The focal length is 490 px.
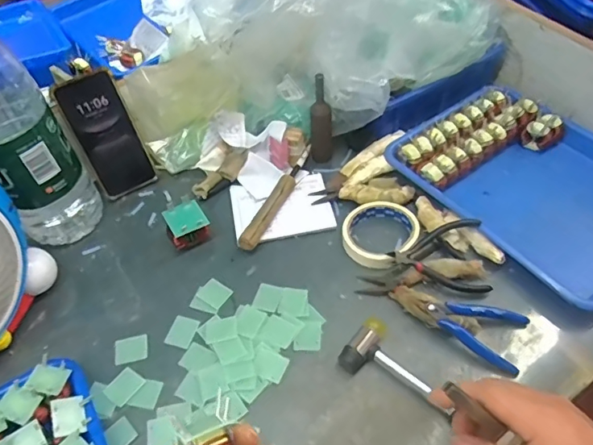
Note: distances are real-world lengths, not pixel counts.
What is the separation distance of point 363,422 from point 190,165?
0.429 m

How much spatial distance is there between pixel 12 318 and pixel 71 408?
146mm

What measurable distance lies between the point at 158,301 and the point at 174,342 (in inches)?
2.41

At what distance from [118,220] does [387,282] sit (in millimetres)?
374

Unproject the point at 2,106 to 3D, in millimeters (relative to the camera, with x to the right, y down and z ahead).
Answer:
(-307, -121, 511)

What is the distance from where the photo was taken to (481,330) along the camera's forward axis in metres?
0.541

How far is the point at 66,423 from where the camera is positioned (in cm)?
46.2

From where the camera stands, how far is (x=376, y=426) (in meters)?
0.479

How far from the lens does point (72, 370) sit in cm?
50.5

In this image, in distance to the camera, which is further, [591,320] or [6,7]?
[6,7]

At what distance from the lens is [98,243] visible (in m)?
0.651

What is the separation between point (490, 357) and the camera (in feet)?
1.668

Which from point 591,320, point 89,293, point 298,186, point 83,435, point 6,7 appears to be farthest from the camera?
point 6,7

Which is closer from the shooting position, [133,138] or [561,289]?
[561,289]

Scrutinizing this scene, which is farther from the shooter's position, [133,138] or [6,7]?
[6,7]

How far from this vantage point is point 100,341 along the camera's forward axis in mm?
562

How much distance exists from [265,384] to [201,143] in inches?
14.23

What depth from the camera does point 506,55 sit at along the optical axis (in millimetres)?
757

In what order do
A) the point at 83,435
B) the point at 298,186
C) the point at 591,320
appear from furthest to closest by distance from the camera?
the point at 298,186 > the point at 591,320 > the point at 83,435

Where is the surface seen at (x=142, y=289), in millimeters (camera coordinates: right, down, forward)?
(-189, 81, 598)

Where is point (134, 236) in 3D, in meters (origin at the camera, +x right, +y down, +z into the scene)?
(-0.215, 0.019, 0.650)

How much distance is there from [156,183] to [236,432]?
49.3cm

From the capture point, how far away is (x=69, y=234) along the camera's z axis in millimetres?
671
